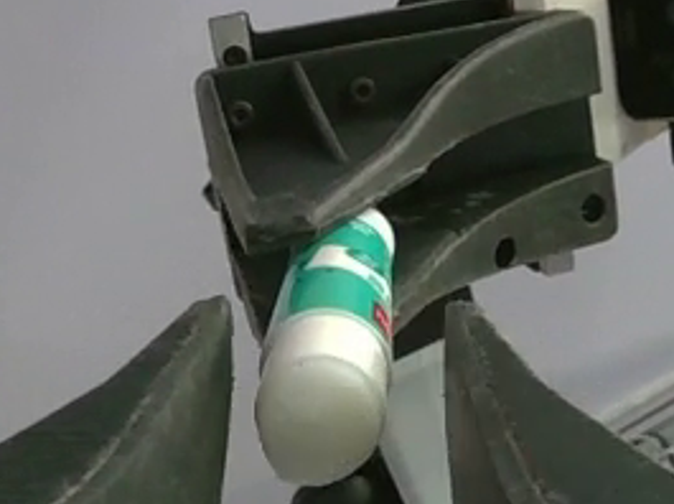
I want to know how far the surface at x=146, y=319 is from the camera. No need to be exact. Answer: Around 33 in
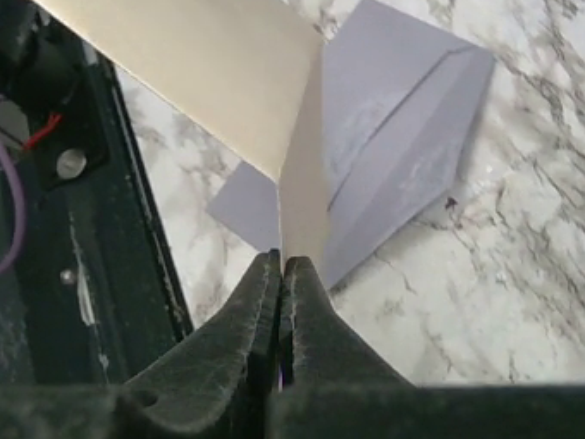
I want to know how far the surface at x=166, y=224 is from the camera. No need to be exact. Answer: Around 22 in
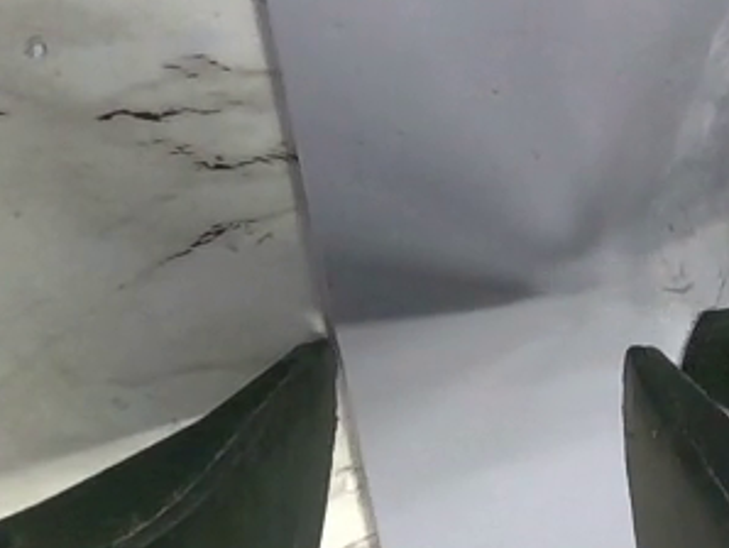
I want to know how far the surface at x=546, y=470 is from the camera. No need to be exact. Answer: Around 8 in
